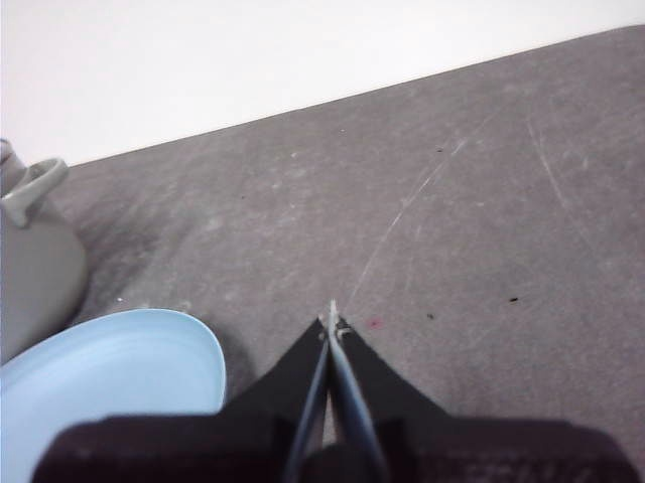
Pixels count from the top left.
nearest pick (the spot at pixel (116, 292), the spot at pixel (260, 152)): spot at pixel (116, 292)
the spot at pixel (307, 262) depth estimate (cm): 38.4
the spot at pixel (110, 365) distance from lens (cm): 32.6
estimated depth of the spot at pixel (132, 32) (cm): 68.9
